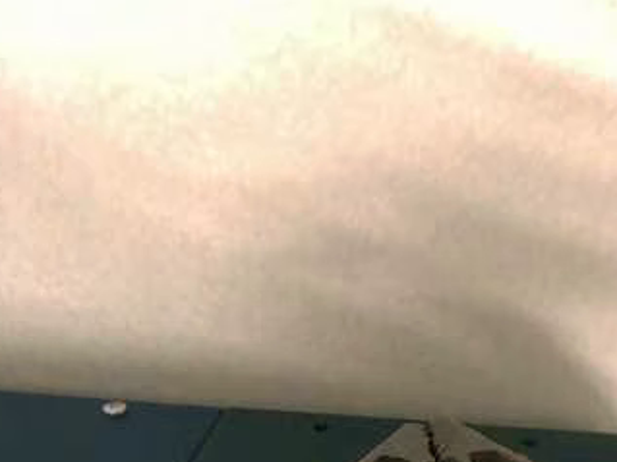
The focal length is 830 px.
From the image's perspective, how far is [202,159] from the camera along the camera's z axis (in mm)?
201

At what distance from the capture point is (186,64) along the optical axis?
0.20 meters

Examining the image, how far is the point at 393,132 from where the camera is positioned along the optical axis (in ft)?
0.63

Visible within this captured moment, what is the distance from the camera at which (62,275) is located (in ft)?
0.70

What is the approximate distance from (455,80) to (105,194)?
8.8cm

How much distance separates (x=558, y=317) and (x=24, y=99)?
0.452ft

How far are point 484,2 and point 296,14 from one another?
4.2 cm

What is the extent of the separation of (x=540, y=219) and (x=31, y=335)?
0.434 feet

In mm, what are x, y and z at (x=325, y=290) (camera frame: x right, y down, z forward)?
(5, 15, 202)

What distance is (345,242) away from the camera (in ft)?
0.65

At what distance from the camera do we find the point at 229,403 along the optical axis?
0.21 metres

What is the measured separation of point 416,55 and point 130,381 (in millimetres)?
110

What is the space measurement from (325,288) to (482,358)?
0.139ft

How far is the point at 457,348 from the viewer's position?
200mm

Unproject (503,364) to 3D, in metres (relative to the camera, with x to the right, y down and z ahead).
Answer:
(0.049, 0.033, 0.199)

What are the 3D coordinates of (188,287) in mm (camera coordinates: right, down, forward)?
(-29, 14, 208)

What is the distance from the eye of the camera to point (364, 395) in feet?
0.68

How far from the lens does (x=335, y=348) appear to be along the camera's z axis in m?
0.20
